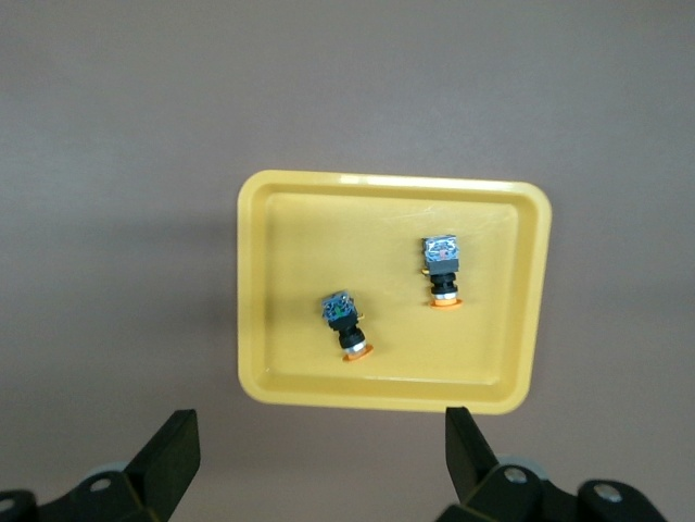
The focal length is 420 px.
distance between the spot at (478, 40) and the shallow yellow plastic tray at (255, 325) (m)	0.392
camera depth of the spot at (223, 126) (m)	0.458
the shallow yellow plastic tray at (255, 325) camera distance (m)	0.484
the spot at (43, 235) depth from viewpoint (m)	0.484
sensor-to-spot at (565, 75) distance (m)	0.440
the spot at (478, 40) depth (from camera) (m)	0.436
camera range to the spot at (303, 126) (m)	0.456
